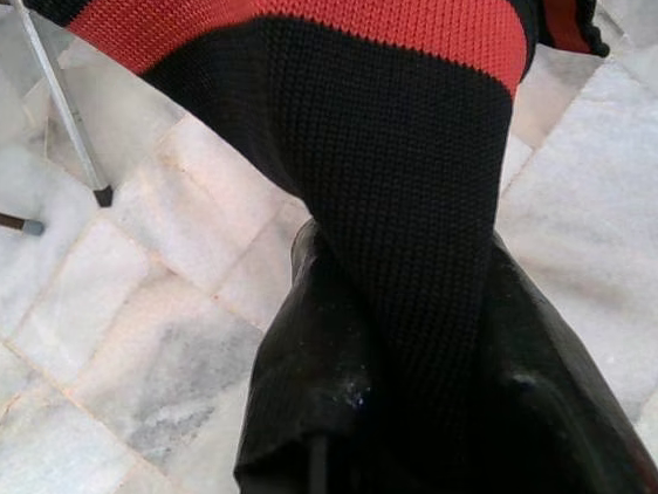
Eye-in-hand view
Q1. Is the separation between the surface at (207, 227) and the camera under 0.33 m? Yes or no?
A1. no

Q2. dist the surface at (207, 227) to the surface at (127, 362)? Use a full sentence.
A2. The distance separating the surface at (207, 227) and the surface at (127, 362) is roughly 0.247 m.

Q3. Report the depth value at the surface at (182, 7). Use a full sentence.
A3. The depth at the surface at (182, 7) is 0.073 m.

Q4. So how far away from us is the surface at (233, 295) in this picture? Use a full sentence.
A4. The surface at (233, 295) appears at a camera distance of 0.748 m.

